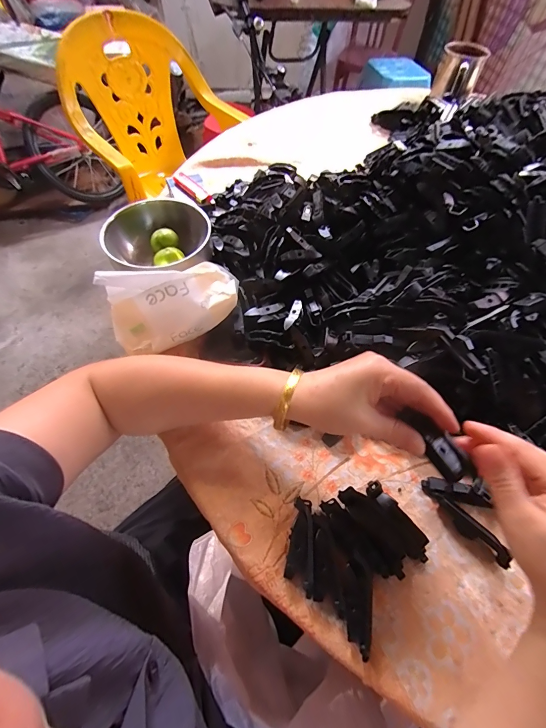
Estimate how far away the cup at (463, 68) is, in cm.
73.3
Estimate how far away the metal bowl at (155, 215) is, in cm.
41.7
